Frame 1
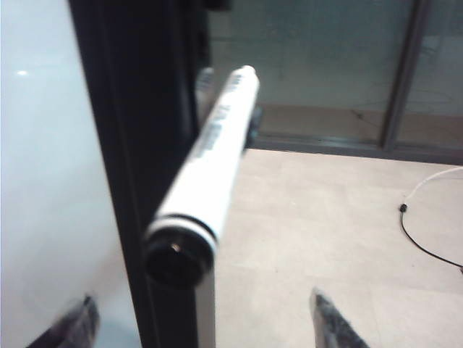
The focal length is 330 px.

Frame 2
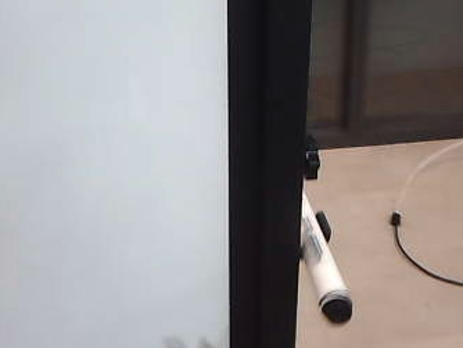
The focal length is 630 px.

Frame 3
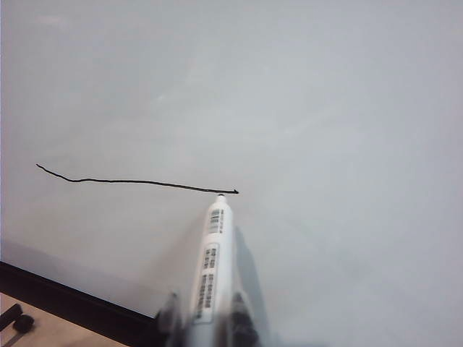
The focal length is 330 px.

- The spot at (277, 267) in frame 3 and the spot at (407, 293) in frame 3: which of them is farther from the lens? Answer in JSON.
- {"estimate": "spot at (277, 267) in frame 3"}
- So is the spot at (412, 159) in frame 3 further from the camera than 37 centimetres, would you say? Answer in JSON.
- {"estimate": false}
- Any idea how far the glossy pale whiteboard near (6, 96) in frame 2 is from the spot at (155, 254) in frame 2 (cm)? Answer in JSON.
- {"estimate_cm": 11.5}
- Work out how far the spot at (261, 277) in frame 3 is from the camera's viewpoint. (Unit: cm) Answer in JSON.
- {"estimate_cm": 27.5}
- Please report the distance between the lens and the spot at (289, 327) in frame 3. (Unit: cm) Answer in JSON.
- {"estimate_cm": 28.2}
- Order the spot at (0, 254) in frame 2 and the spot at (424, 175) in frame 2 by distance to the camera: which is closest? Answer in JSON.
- {"estimate": "spot at (0, 254) in frame 2"}
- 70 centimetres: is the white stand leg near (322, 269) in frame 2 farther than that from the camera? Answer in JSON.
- {"estimate": false}
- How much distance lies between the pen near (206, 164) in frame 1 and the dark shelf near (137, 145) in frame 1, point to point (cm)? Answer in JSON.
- {"estimate_cm": 3.0}
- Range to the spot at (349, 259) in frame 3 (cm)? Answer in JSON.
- {"estimate_cm": 23.2}
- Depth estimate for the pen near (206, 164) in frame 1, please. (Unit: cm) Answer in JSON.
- {"estimate_cm": 8.5}
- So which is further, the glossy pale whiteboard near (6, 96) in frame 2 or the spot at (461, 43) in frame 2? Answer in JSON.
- {"estimate": "spot at (461, 43) in frame 2"}
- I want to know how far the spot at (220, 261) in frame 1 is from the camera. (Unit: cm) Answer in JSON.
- {"estimate_cm": 116.9}
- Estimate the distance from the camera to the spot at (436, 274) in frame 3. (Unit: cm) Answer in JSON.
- {"estimate_cm": 21.0}
